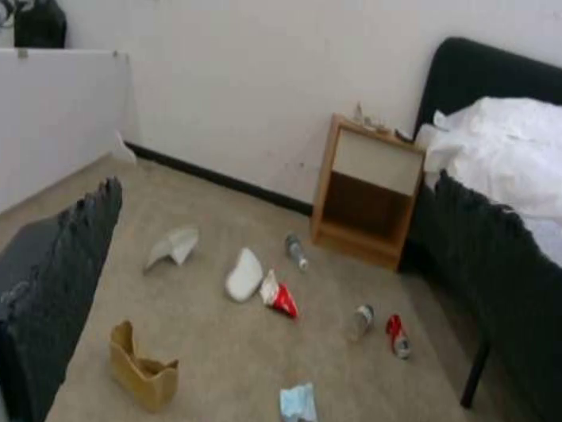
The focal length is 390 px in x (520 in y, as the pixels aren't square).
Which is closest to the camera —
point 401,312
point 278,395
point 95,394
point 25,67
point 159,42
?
point 95,394

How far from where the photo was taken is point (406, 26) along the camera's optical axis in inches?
74.03

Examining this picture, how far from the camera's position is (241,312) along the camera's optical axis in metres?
1.197

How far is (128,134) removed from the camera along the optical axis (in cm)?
205.9

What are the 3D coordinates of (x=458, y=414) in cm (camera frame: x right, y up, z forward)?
(49.2, -42.5, 112.0)

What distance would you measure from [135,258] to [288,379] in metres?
0.600

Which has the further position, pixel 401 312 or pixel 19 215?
pixel 401 312

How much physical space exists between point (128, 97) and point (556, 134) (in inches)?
76.67

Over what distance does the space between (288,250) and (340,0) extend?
0.963 meters

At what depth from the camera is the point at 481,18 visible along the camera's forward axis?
1855mm

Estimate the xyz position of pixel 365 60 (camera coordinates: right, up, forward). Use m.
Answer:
(0.416, 0.560, 1.929)

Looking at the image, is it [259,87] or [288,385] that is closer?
[288,385]

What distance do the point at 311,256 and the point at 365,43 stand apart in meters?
0.844

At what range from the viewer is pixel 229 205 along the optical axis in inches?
74.59

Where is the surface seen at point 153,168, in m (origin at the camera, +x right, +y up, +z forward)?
(-0.678, 0.168, 1.988)

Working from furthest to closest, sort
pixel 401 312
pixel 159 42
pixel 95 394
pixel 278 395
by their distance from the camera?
pixel 159 42 > pixel 401 312 > pixel 278 395 > pixel 95 394

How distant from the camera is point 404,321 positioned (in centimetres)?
145.1

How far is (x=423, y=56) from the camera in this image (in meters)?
1.906

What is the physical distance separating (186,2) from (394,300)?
1.458 m

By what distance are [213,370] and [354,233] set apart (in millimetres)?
1041

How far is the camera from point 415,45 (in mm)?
1897

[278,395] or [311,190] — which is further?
[311,190]

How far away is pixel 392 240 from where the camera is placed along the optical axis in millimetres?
1842
